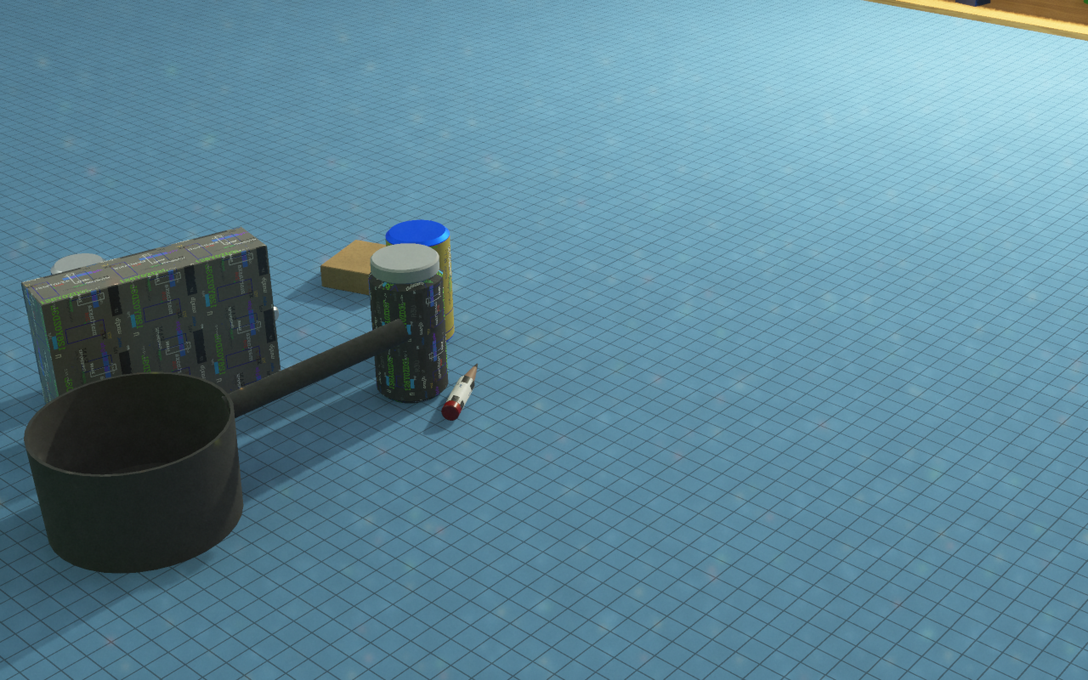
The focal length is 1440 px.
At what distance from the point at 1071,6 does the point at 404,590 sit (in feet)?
6.639

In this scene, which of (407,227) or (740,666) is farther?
(407,227)

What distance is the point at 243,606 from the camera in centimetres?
113.0

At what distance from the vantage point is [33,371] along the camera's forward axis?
147.9 cm

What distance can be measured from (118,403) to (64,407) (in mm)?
50

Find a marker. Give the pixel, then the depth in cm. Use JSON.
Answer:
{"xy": [459, 395], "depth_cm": 138.8}

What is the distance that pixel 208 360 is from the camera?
1373 mm

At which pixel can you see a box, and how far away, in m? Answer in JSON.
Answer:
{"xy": [158, 315], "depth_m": 1.325}

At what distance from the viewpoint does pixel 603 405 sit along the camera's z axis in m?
1.402

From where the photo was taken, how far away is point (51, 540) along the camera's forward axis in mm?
1193

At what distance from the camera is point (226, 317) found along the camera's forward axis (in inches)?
53.82

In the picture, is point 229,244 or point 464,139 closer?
point 229,244

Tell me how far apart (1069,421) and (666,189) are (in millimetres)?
693

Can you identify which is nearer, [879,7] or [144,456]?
[144,456]

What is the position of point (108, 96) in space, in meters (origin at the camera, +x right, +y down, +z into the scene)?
(-0.692, -0.387, 2.288)

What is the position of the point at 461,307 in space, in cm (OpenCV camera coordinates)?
(-9.2, -3.6, 159.7)

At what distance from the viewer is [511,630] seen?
3.609 ft

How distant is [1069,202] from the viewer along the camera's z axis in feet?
6.045

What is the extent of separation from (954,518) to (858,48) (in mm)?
1422
